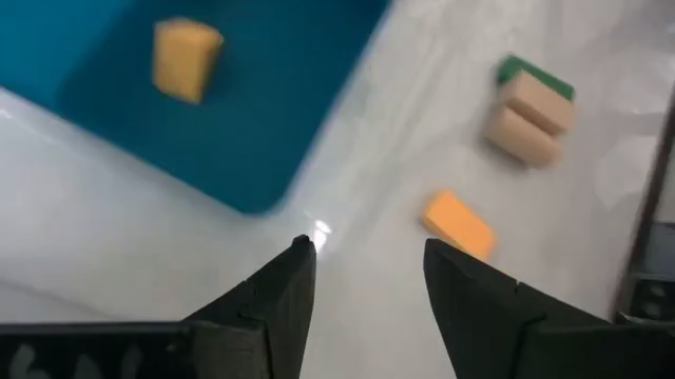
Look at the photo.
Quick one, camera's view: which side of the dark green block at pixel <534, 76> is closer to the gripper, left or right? Left
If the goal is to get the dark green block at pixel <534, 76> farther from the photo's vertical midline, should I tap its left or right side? Left
